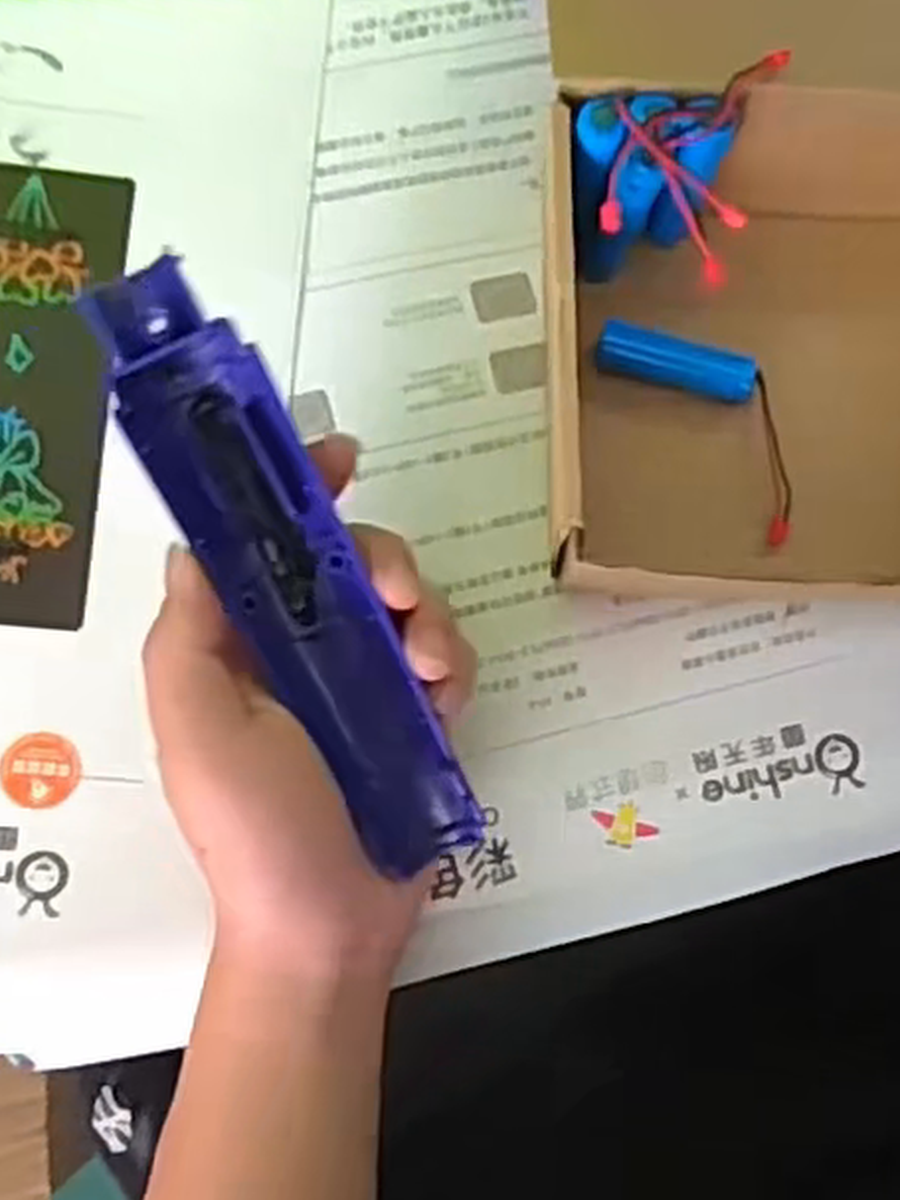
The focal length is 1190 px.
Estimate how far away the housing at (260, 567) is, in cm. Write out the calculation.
Endpoints: (127, 274), (439, 863)
Actual size ≈ 17.8 cm
Apparent size = √((439 − 127)² + (863 − 274)²) = 667 px
Depth = focal length × actual size ÷ apparent size = 1190 × 17.8 ÷ 667 = 31.8 cm
